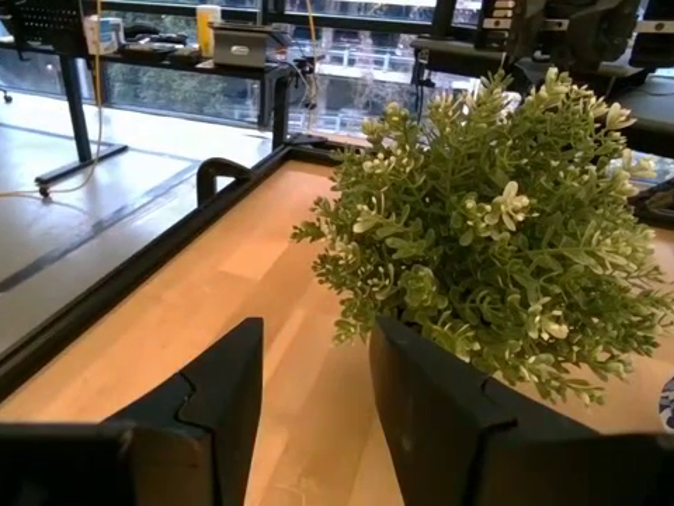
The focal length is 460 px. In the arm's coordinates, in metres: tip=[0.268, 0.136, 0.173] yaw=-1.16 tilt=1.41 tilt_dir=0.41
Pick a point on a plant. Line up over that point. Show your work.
Plant: pixel (487, 241)
Spot straight below the gripper: below the picture
Gap right in the picture ≈ 0.084 m
Gap up in the picture ≈ 0.094 m
Picture right, in the arm's axes = (cos(yaw), sin(yaw)) = (cos(-1.16), sin(-1.16)) = (0.399, -0.917)
Picture up, in the arm's axes = (-sin(yaw), cos(yaw)) = (0.917, 0.399)
Move = gap right × picture right + gap up × picture up = 0.084 × (0.399, -0.917) + 0.094 × (0.917, 0.399) = (0.120, -0.040) m
Target = tip + move = (0.268, 0.136) + (0.120, -0.040) = (0.388, 0.096) m
Distance to move = √(0.120² + (-0.040)²) = 0.126 m
Lined up before the move (within 0.02 m)? 0.126 ≥ 0.02, so no
